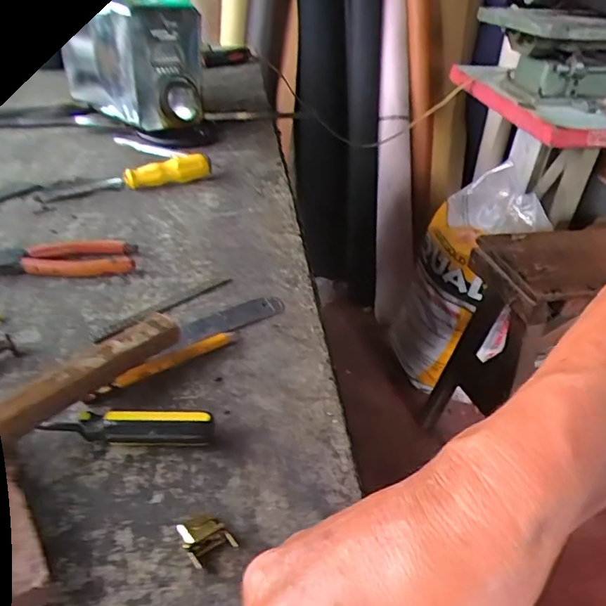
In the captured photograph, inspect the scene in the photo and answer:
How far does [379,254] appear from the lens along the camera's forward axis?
2052 millimetres

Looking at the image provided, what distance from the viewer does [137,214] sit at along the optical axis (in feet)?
2.038

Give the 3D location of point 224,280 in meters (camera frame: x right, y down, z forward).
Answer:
(-0.073, -0.021, 0.512)

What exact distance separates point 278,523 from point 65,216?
1.488 ft

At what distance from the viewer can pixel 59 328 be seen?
455 millimetres

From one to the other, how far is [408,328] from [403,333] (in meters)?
0.027

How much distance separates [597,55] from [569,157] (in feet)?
0.744

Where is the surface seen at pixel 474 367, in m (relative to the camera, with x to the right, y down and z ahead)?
(0.393, 0.147, 1.250)

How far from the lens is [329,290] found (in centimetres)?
194.8

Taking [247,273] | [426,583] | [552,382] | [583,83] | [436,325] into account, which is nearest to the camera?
[426,583]

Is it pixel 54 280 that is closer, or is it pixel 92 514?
pixel 92 514

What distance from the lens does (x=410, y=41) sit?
1.819 metres

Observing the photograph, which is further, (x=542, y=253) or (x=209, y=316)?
(x=542, y=253)

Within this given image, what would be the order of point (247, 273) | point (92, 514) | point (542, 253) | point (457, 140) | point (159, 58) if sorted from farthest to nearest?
point (457, 140) → point (542, 253) → point (159, 58) → point (247, 273) → point (92, 514)

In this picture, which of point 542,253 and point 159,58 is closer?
point 159,58

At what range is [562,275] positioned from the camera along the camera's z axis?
3.170 ft

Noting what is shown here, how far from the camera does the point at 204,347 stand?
0.425 meters

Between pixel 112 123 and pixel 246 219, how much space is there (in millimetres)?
399

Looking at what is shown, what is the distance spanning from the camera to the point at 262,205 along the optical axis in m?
0.645

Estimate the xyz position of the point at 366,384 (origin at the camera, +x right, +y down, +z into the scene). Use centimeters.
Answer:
(18.7, 24.0, 160.3)

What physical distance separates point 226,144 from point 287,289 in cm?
39.6

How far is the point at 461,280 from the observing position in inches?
51.93

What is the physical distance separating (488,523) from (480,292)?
122.2 cm
